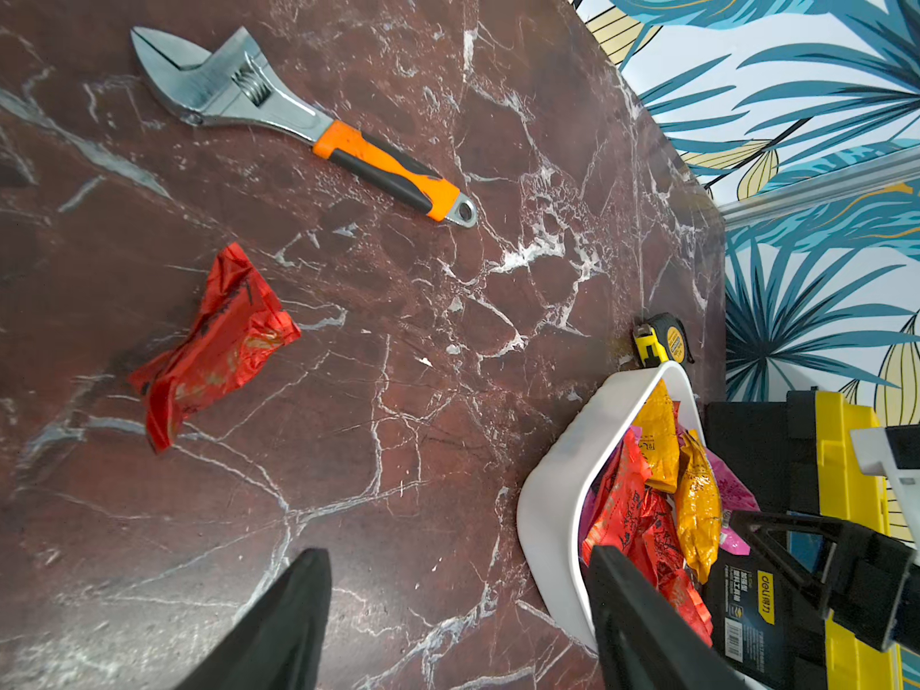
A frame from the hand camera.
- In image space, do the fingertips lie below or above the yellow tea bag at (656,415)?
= below
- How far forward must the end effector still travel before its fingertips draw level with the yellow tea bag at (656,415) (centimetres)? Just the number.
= 22.5
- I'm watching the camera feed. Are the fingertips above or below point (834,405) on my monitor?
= below
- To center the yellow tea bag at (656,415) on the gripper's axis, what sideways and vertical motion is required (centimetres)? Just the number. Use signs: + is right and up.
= (18.2, -12.6)
